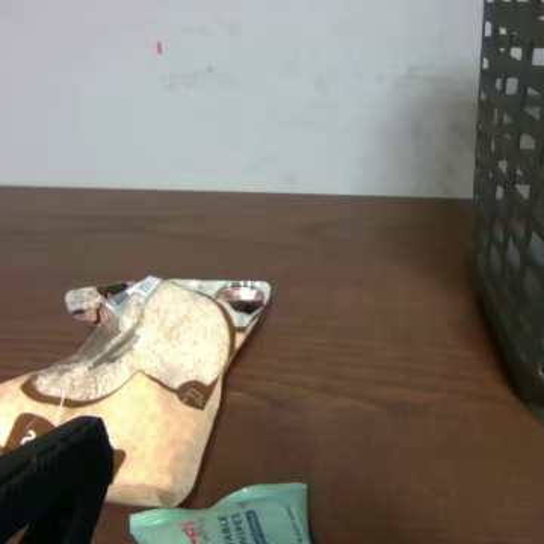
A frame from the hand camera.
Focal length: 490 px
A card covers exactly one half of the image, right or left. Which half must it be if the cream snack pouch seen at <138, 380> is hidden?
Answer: left
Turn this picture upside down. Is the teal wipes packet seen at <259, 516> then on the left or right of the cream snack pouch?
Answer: left
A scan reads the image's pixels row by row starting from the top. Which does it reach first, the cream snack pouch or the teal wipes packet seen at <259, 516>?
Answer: the cream snack pouch
